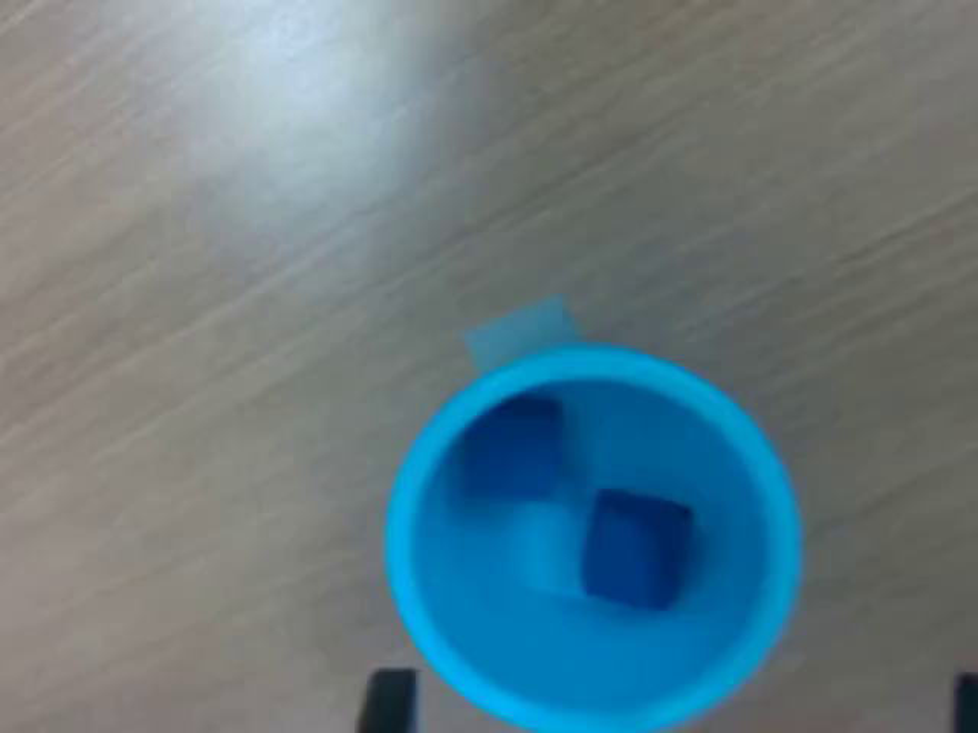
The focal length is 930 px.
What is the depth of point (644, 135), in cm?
27.5
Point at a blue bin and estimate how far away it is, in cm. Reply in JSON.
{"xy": [552, 657], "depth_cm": 26.2}
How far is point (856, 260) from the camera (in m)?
0.278
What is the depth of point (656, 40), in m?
0.269
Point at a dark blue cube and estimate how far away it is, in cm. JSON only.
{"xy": [639, 535], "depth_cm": 27.2}
